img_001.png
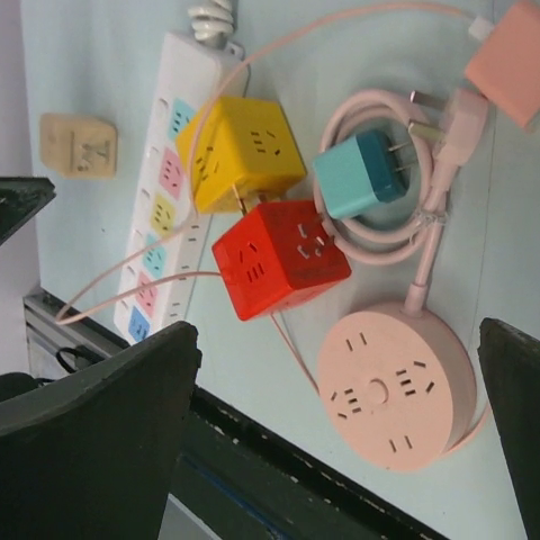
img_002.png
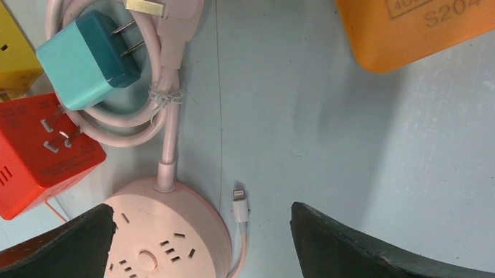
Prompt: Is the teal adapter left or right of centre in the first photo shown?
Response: Right

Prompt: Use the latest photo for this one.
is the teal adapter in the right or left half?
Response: Left

